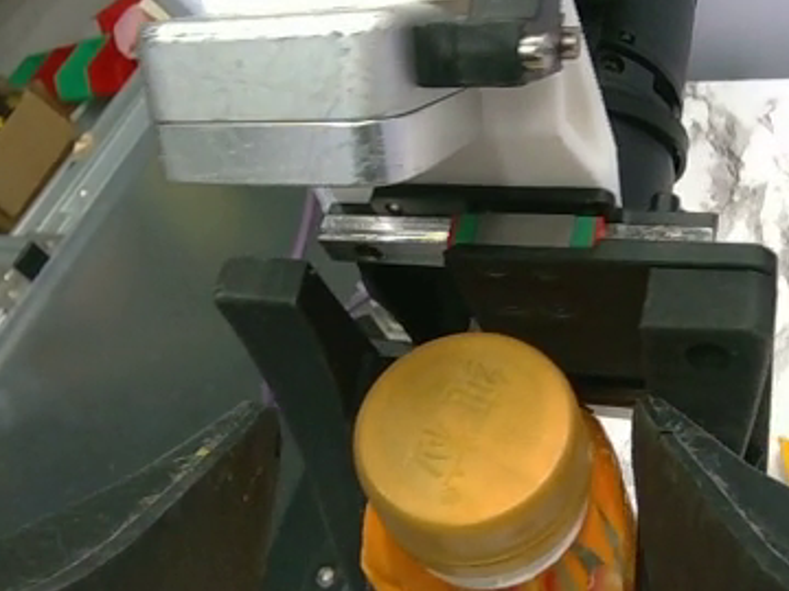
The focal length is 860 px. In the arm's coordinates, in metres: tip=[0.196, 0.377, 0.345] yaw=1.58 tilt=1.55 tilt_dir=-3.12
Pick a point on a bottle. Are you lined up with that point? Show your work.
Bottle: pixel (498, 515)
Spot straight below the gripper: (452, 420)
Error right in the picture ≈ 0.009 m
Error up in the picture ≈ -0.021 m
Picture right, in the arm's axes = (cos(yaw), sin(yaw)) = (cos(1.58), sin(1.58)) = (-0.009, 1.000)
Picture up, in the arm's axes = (-sin(yaw), cos(yaw)) = (-1.000, -0.009)
Move = error right · picture right + error up · picture up = 0.009 · (-0.009, 1.000) + (-0.021) · (-1.000, -0.009) = (0.021, 0.009) m
Goal = tip + move = (0.196, 0.377) + (0.021, 0.009) = (0.217, 0.386) m
Length of the move = √(0.021² + 0.009²) = 0.023 m
Lined up (within 0.02 m)? 0.023 ≥ 0.02, so no
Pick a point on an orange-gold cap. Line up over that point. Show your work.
Orange-gold cap: pixel (470, 432)
Spot straight below the gripper: (452, 420)
Error right in the picture ≈ 0.004 m
Error up in the picture ≈ -0.006 m
Picture right, in the arm's axes = (cos(yaw), sin(yaw)) = (cos(1.58), sin(1.58)) = (-0.009, 1.000)
Picture up, in the arm's axes = (-sin(yaw), cos(yaw)) = (-1.000, -0.009)
Move = error right · picture right + error up · picture up = 0.004 · (-0.009, 1.000) + (-0.006) · (-1.000, -0.009) = (0.006, 0.004) m
Goal = tip + move = (0.196, 0.377) + (0.006, 0.004) = (0.202, 0.381) m
Length of the move = √(0.006² + 0.004²) = 0.007 m
Lined up already (within 0.02 m)? 0.007 < 0.02, so yes
